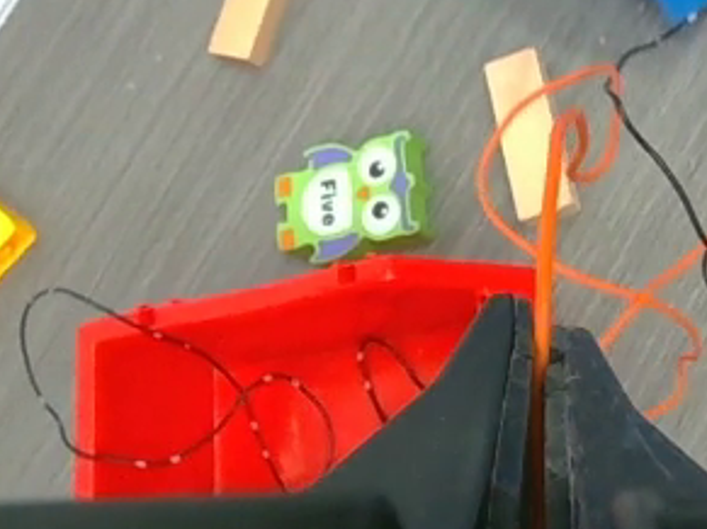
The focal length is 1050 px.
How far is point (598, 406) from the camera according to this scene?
0.342ft

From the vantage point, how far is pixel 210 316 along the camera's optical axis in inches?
16.57

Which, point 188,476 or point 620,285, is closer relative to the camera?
point 620,285

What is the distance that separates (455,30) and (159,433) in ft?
0.721

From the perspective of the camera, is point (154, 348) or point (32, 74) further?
point (32, 74)

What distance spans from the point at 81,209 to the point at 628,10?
296 mm

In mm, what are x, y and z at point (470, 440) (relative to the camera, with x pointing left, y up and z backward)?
(-11, -16, -94)

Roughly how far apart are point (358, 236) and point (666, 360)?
14.4 cm

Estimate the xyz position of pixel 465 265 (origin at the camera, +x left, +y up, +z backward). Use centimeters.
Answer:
(-4.3, 0.0, -40.0)

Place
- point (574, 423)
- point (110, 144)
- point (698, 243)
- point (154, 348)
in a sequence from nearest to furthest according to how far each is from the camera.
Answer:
1. point (574, 423)
2. point (698, 243)
3. point (154, 348)
4. point (110, 144)

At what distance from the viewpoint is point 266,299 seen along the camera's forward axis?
16.19 inches

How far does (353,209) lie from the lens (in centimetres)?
47.0

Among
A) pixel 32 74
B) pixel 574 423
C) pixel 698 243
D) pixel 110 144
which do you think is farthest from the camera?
pixel 32 74

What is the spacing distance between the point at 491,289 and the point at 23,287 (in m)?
0.281

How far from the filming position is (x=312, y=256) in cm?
49.0

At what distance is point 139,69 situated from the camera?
22.62 inches

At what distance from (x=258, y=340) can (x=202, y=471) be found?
0.225 feet

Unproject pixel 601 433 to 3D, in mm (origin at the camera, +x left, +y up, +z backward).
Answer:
(-23, -16, -96)

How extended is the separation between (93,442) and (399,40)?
0.222 m

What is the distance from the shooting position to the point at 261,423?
48.8 cm

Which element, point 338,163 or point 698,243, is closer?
point 698,243

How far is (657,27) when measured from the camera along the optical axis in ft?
1.434

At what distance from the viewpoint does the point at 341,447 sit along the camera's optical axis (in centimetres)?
46.7
